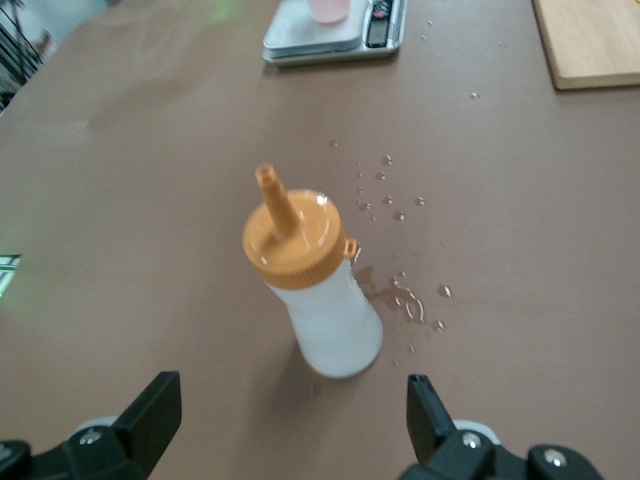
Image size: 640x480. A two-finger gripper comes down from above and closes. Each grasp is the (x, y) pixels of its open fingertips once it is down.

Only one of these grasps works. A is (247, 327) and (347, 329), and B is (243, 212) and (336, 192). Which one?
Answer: B

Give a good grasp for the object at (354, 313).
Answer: [[246, 294], [280, 171]]

